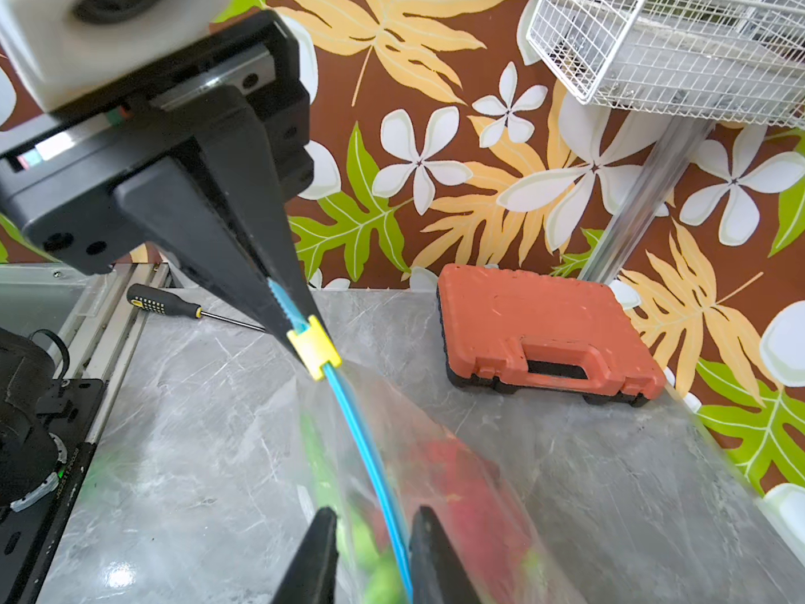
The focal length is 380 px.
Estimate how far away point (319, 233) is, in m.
0.585
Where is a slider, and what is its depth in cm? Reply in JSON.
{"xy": [314, 348], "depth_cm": 12.4}
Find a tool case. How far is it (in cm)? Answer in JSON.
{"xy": [543, 340], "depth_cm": 49.4}
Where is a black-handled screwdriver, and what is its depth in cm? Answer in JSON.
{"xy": [162, 306], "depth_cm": 50.4}
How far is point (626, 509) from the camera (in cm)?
40.9
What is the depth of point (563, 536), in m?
0.380
